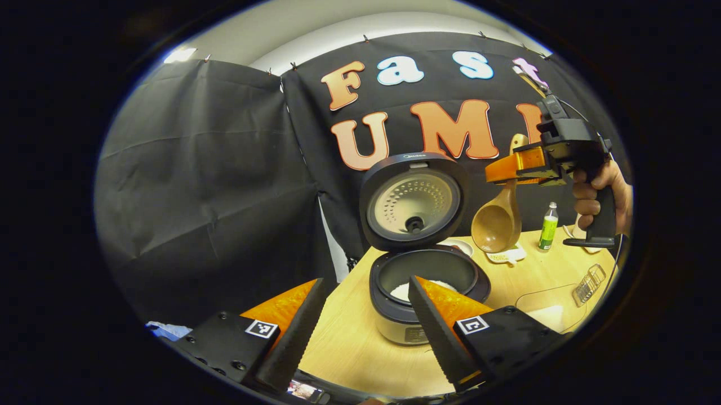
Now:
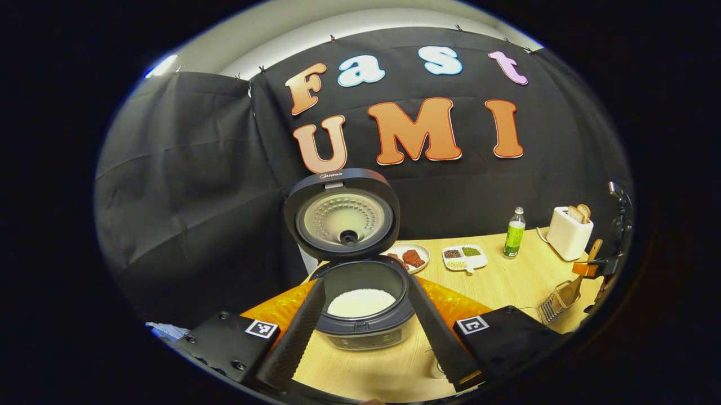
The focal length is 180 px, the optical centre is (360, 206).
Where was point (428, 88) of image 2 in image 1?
[465, 90]
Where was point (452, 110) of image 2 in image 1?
[488, 112]
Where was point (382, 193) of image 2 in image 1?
[458, 177]
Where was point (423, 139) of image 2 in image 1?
[464, 138]
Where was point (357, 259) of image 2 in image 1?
[418, 247]
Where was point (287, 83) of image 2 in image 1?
[323, 79]
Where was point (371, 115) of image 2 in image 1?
[414, 113]
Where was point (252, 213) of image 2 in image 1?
[286, 207]
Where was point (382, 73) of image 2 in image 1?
[421, 74]
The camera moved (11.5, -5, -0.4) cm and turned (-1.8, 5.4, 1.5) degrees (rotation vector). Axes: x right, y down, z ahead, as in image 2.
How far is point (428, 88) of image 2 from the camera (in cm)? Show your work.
Same point in image 1: (465, 90)
Lens distortion: too large to triangulate
Estimated depth ≈ 55.5 cm
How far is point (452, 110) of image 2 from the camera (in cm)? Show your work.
Same point in image 1: (488, 112)
Lens distortion: too large to triangulate
Estimated depth ≈ 55.4 cm
